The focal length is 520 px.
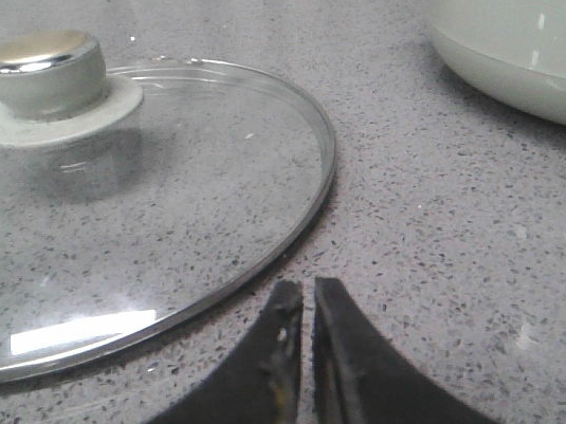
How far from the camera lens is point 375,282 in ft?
0.61

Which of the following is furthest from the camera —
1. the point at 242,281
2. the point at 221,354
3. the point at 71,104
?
the point at 71,104

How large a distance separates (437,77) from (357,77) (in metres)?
0.05

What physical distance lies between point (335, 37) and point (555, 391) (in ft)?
1.01

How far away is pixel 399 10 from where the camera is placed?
0.43 m

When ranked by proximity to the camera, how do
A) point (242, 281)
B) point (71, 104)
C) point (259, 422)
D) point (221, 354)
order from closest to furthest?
1. point (259, 422)
2. point (221, 354)
3. point (242, 281)
4. point (71, 104)

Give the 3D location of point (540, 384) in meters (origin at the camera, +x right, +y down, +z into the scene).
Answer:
(0.074, 0.049, 0.149)

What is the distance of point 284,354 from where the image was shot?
0.08m

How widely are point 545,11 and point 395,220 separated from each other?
10.6cm

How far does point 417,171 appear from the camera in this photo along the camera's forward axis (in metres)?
0.24

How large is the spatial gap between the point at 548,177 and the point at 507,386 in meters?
0.11

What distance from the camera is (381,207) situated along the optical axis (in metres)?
0.22

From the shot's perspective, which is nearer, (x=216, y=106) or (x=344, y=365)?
(x=344, y=365)

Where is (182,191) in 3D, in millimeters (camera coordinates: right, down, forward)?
(-46, -9, 244)

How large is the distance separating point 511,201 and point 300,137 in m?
0.11

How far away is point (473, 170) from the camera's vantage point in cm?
23.6

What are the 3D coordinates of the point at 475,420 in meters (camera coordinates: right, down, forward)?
(0.022, 0.024, 0.061)

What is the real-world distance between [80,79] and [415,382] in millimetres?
193

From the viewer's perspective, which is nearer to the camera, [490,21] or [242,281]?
[242,281]

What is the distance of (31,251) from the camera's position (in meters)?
0.22

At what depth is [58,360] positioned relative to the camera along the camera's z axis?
173 mm

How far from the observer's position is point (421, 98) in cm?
29.8

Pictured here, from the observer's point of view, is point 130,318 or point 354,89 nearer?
point 130,318
